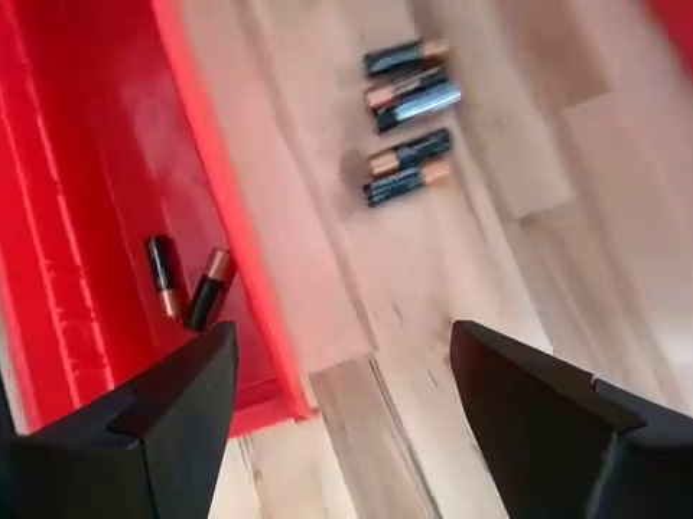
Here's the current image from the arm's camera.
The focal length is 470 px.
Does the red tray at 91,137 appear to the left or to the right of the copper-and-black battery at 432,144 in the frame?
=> Left
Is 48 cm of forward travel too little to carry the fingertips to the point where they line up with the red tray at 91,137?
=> Nope
